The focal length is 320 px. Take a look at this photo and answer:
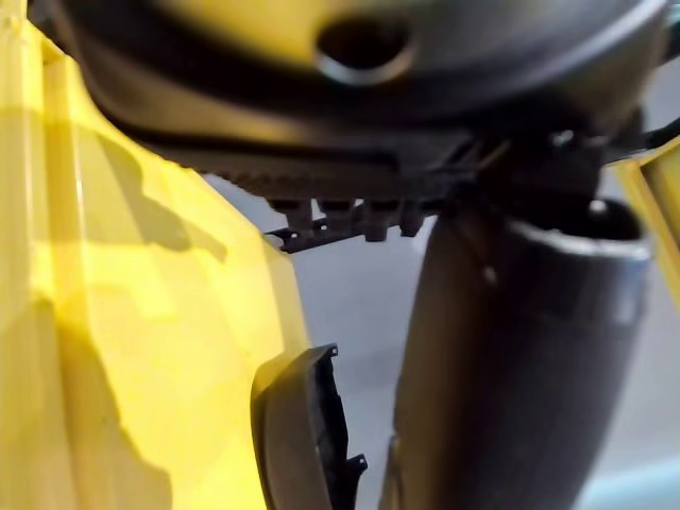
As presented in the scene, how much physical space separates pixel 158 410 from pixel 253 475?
101 millimetres

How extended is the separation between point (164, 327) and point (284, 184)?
0.131 m

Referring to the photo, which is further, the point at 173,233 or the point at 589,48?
the point at 173,233

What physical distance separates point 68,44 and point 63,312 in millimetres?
97

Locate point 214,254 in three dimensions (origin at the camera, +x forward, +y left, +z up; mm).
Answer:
(243, 106, 14)

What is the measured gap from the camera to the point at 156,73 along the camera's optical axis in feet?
0.134

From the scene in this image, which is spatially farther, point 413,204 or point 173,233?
point 173,233

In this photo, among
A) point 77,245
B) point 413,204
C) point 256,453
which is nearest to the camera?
point 413,204

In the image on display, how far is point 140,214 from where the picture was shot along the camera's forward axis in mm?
162

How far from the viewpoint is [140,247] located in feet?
0.507

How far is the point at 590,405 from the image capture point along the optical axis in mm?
47

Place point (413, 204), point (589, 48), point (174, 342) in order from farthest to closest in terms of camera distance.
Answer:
point (174, 342) → point (413, 204) → point (589, 48)

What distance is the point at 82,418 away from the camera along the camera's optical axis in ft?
0.326

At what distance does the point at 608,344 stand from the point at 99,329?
5.77 inches

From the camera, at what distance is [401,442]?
0.076 metres

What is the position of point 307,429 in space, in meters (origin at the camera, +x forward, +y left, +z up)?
(0.226, 0.032, -0.112)

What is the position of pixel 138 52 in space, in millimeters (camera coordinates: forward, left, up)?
(39, 27, 27)

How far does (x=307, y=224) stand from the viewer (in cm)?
10.2

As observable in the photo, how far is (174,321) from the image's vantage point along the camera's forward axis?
0.166 metres

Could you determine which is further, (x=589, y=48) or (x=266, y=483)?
(x=266, y=483)

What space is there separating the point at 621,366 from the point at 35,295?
0.145 m

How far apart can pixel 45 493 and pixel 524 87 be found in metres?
0.142

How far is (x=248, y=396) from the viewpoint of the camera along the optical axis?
0.231 metres
